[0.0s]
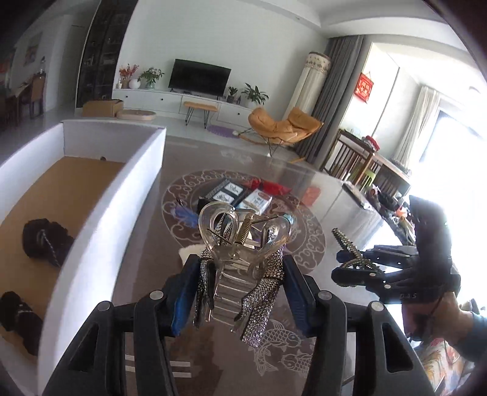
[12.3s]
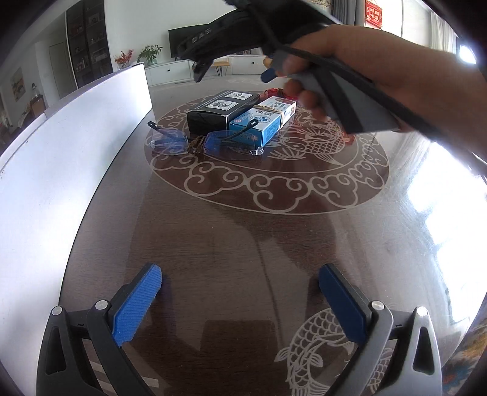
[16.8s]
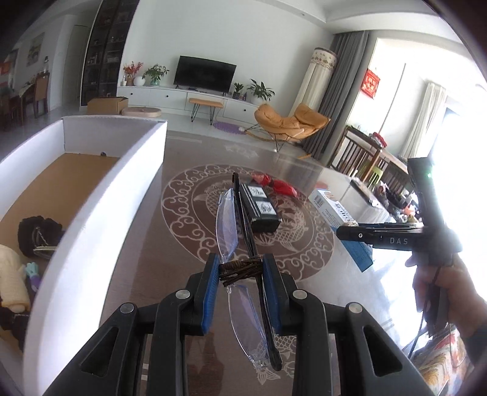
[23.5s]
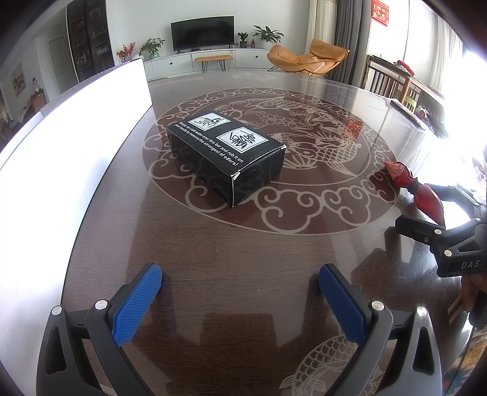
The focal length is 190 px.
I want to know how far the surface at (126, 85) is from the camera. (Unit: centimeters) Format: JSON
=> {"estimate_cm": 18.1}
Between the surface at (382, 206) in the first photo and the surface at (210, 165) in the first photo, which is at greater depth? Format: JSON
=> {"estimate": "surface at (382, 206) in the first photo"}
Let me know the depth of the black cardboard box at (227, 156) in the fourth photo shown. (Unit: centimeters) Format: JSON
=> {"estimate_cm": 12.8}
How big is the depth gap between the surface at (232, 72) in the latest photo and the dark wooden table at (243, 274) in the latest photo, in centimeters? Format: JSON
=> {"estimate_cm": 31.4}
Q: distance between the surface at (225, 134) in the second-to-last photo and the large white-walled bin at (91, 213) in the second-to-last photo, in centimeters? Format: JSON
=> {"estimate_cm": 228.7}
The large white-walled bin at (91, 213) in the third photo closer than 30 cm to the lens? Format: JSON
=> {"estimate": true}
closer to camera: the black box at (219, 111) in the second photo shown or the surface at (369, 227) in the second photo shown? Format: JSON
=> {"estimate": "surface at (369, 227) in the second photo shown"}
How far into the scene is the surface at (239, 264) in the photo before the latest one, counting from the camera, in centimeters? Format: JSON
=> {"estimate_cm": 11.4}
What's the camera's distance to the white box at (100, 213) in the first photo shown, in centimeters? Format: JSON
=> {"estimate_cm": 14.8}
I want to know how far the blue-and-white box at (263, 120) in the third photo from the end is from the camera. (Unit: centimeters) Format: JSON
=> {"estimate_cm": 19.2}
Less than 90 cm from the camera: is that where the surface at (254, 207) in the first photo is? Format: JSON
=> {"estimate": true}
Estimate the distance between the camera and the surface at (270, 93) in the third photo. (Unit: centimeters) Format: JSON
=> {"estimate_cm": 250.3}
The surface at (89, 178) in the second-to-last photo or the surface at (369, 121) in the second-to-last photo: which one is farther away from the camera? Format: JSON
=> {"estimate": "surface at (369, 121) in the second-to-last photo"}
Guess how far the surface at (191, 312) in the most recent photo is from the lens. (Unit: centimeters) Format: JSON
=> {"estimate_cm": 9.9}
